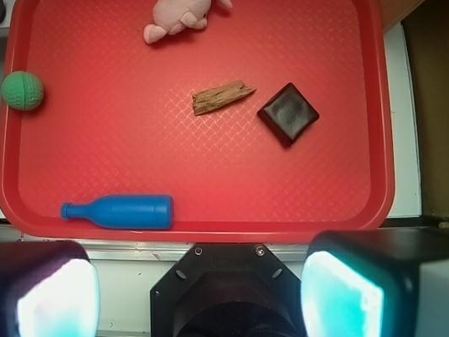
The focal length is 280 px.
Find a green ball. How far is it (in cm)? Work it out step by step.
Location: (23, 93)
Opposite edges: (2, 90), (43, 90)
Size in pixels = 43 - 2 = 41 px
True size ≈ 4.2 cm
Distance = focal length · true size / size in pixels = 280 · 4.2 / 41 = 28.7 cm
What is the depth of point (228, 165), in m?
0.29
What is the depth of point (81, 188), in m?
0.30
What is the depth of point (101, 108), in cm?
30.4
